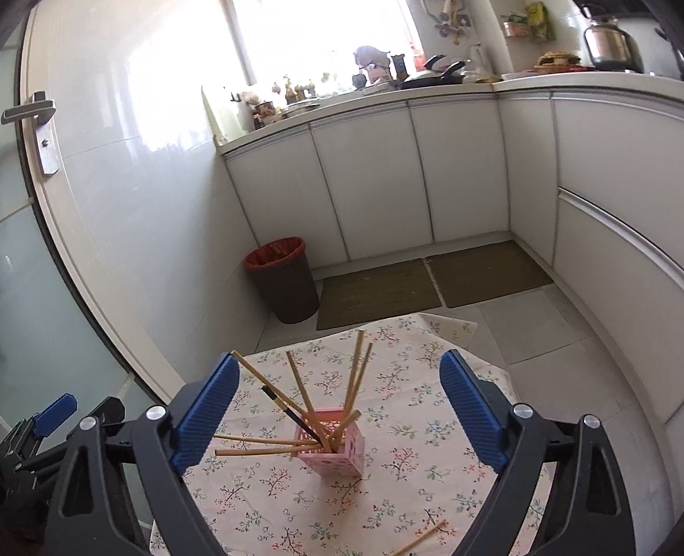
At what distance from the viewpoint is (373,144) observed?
3.318 ft

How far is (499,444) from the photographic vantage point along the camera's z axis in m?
0.057

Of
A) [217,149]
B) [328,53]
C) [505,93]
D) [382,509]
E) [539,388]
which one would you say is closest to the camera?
[382,509]

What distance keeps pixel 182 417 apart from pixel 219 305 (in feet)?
2.993

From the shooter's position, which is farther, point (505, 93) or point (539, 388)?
point (505, 93)

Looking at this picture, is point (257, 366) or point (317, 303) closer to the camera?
point (257, 366)

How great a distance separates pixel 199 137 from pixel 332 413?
1.068 metres

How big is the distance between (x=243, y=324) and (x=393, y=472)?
33.24 inches

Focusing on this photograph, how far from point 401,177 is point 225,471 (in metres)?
1.141

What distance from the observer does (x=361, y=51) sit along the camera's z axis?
3.380ft

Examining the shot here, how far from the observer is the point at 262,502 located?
0.316m

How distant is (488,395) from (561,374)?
81.5cm

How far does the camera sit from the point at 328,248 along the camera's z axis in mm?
1280

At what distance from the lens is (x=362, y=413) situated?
17.13 inches

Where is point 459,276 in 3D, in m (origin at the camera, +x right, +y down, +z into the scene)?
(0.505, -0.007, 1.112)

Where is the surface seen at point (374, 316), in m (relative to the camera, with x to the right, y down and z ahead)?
(0.125, 0.149, 1.060)

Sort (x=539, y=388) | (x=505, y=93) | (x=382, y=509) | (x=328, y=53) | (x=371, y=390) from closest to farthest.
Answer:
1. (x=382, y=509)
2. (x=371, y=390)
3. (x=539, y=388)
4. (x=505, y=93)
5. (x=328, y=53)

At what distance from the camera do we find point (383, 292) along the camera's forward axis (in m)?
1.173

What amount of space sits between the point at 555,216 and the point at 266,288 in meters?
1.137

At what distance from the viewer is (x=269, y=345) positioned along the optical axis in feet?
3.549

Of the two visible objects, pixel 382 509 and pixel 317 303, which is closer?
pixel 382 509

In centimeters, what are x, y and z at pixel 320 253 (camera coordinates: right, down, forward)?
(-10.3, -11.6, 129.5)

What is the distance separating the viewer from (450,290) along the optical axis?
105.9cm
